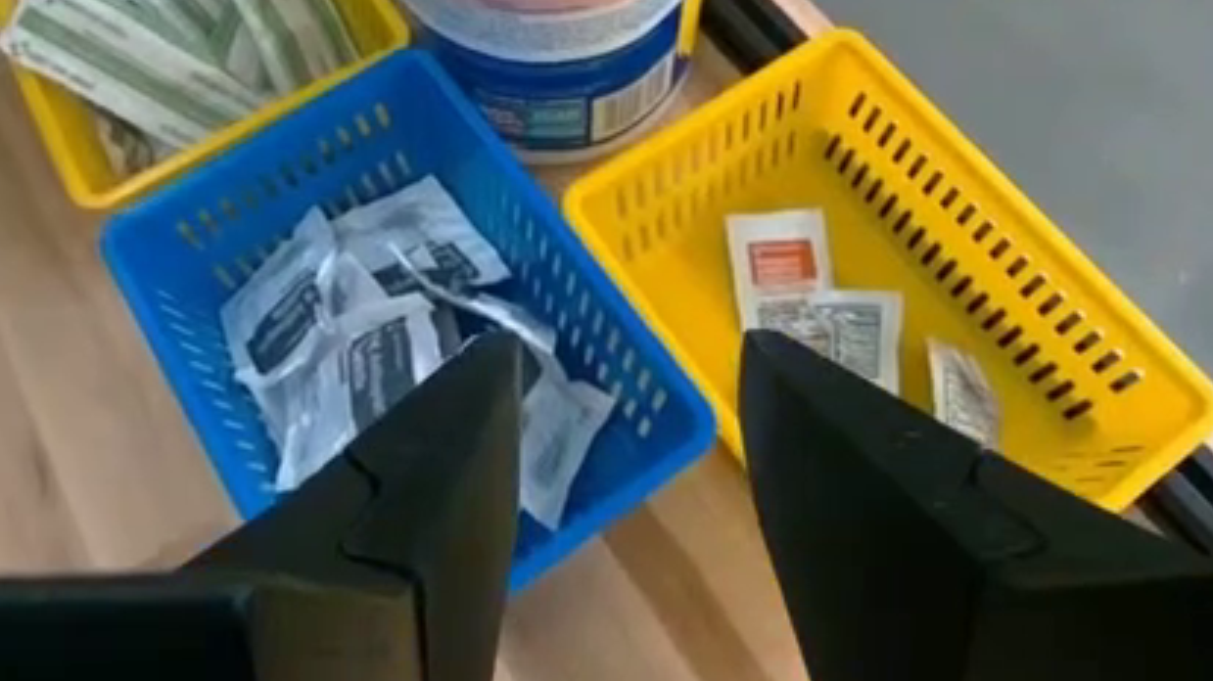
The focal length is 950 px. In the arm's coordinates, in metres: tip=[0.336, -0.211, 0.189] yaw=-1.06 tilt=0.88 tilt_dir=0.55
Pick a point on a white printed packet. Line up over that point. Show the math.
White printed packet: at (412, 221)
Spot straight below the gripper: (623, 594)
Gap right in the image ≈ -0.068 m
Gap up in the image ≈ 0.118 m
Image right, in the arm's axes = (cos(yaw), sin(yaw)) = (cos(-1.06), sin(-1.06)) = (0.489, -0.872)
Image up, in the arm's axes = (-sin(yaw), cos(yaw)) = (0.872, 0.489)
Move = gap right × image right + gap up × image up = -0.068 × (0.489, -0.872) + 0.118 × (0.872, 0.489) = (0.070, 0.117) m
Target = tip + move = (0.336, -0.211) + (0.070, 0.117) = (0.406, -0.094) m
Distance to move = √(0.070² + 0.117²) = 0.136 m
Lined up before the move (within 0.02 m)? 0.136 ≥ 0.02, so no
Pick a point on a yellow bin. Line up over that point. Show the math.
Yellow bin: at (823, 133)
Spot straight below the gripper: (623, 594)
Gap right in the image ≈ 0.074 m
Gap up in the image ≈ 0.145 m
Image right, in the arm's axes = (cos(yaw), sin(yaw)) = (cos(-1.06), sin(-1.06)) = (0.489, -0.872)
Image up, in the arm's axes = (-sin(yaw), cos(yaw)) = (0.872, 0.489)
Move = gap right × image right + gap up × image up = 0.074 × (0.489, -0.872) + 0.145 × (0.872, 0.489) = (0.163, 0.006) m
Target = tip + move = (0.336, -0.211) + (0.163, 0.006) = (0.499, -0.205) m
Distance to move = √(0.163² + 0.006²) = 0.163 m
Lined up before the move (within 0.02 m)? 0.163 ≥ 0.02, so no
